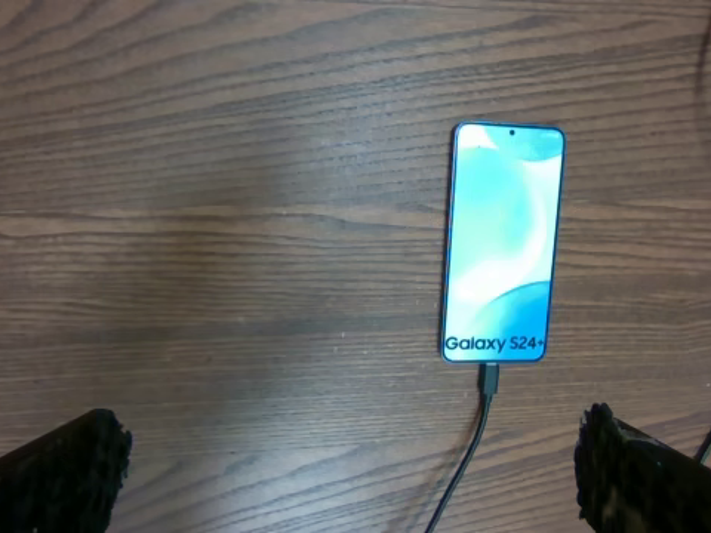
Looking at this photo, what's the depth of point x=520, y=307? 32.4 cm
What's nearer the camera in this picture, point x=18, y=341 or point x=652, y=264? point x=18, y=341
Camera-to-point x=172, y=345 range? 30.2 cm
